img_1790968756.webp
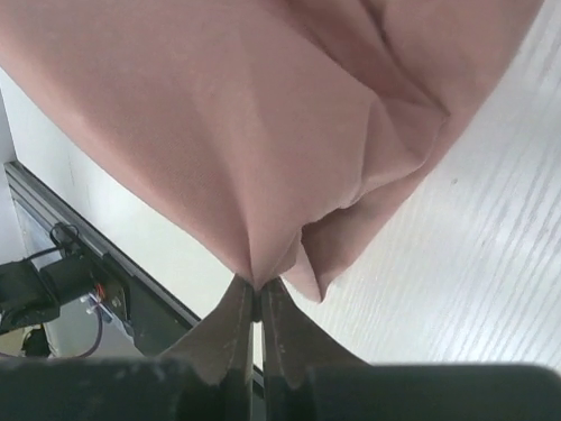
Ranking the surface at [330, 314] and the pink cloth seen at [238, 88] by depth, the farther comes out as the surface at [330, 314].
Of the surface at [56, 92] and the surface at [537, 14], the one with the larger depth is the surface at [537, 14].
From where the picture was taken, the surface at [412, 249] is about 27.3 cm away.
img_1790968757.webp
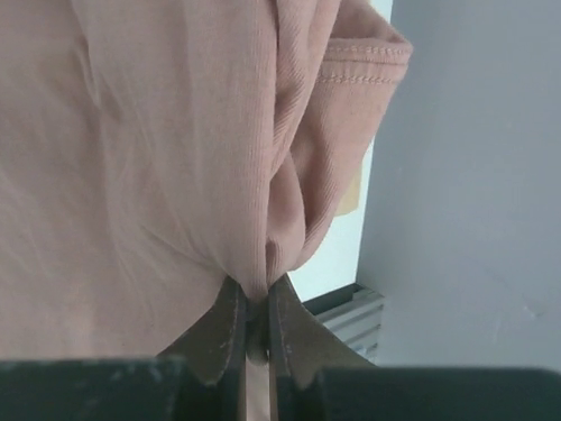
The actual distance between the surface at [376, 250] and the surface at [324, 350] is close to 45.6 cm.
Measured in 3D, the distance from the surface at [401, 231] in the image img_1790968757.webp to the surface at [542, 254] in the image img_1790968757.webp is 14.1 cm.
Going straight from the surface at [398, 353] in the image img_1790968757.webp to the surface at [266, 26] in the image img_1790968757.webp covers 49.4 cm.
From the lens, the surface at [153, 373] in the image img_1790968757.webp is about 3.3 cm away.
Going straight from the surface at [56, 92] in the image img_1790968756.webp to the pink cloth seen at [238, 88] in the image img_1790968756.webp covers 6.1 cm.
